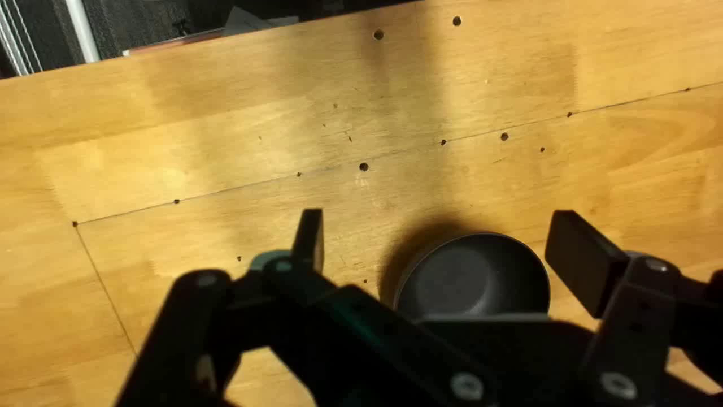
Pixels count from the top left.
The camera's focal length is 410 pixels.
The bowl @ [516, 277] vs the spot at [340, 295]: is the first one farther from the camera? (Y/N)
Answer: Y
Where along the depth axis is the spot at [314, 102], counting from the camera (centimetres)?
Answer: That's 45.8cm.
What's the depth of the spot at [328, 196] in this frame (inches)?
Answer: Depth: 18.9in.
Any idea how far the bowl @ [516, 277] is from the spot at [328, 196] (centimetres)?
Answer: Straight line: 24.9cm.
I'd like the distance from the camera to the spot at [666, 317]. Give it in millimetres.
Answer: Its depth is about 90mm.
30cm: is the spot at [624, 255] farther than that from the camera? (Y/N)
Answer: N
